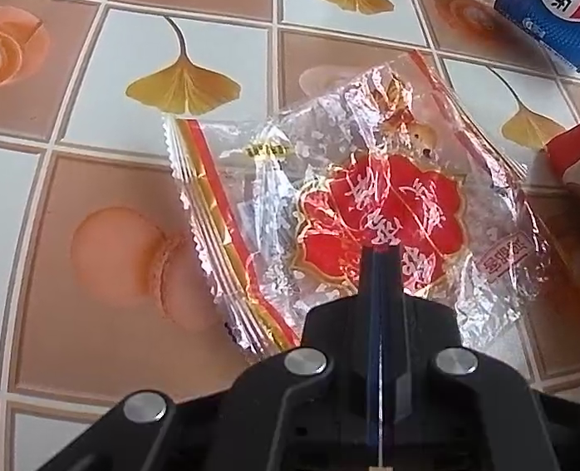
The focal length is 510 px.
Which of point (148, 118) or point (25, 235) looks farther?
point (148, 118)

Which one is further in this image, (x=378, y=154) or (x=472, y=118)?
(x=472, y=118)

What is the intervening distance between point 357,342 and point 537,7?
27.8 cm

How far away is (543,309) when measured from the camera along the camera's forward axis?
0.680ft

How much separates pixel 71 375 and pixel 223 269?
0.213 ft

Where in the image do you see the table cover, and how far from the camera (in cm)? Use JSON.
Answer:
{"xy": [64, 75], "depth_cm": 21.4}

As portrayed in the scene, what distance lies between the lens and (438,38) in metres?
0.29

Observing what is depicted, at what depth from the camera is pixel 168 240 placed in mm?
189

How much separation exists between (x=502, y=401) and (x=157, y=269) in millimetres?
138

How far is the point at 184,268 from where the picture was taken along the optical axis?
0.607ft

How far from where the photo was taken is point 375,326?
9.5 cm

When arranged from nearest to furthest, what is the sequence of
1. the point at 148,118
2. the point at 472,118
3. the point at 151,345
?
1. the point at 151,345
2. the point at 148,118
3. the point at 472,118

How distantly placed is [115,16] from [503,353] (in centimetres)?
24.6

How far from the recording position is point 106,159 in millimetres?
199

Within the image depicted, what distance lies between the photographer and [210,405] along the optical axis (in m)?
0.08

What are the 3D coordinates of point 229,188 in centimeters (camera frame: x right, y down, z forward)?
(-2.3, -1.7, 19.0)

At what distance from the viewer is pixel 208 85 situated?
0.23 m

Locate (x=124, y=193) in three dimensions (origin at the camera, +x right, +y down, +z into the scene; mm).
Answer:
(-66, -14, 194)

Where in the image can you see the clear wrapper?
(371, 191)
